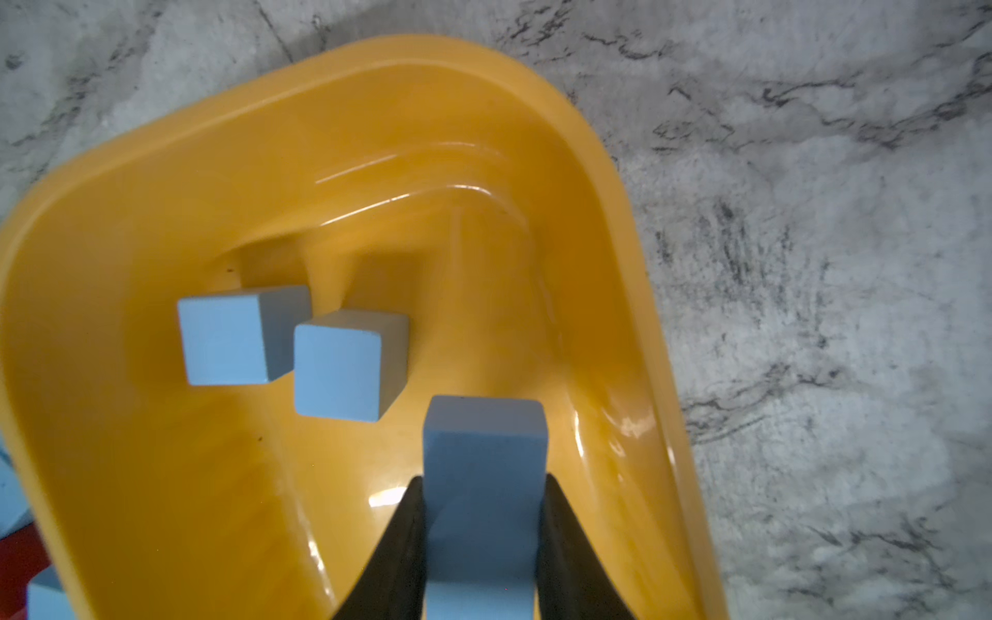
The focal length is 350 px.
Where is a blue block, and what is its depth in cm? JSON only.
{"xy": [235, 326], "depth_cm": 11.6}
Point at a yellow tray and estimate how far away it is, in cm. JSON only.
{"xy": [401, 177], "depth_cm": 13.2}
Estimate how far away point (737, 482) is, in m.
0.14
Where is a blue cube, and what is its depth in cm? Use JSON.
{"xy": [483, 435], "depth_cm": 7.8}
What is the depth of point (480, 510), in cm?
8.1
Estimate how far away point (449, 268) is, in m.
0.14
